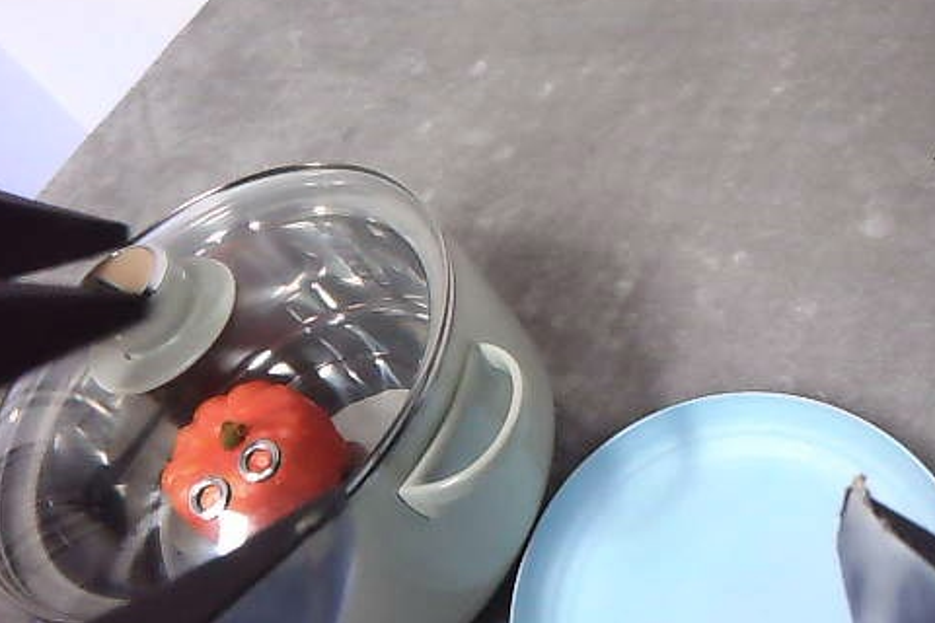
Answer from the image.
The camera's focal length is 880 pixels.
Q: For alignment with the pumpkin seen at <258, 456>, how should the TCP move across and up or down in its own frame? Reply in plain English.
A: Move the gripper 5.7 inches left and 4.3 inches down.
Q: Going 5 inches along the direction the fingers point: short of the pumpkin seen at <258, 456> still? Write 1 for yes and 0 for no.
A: 1
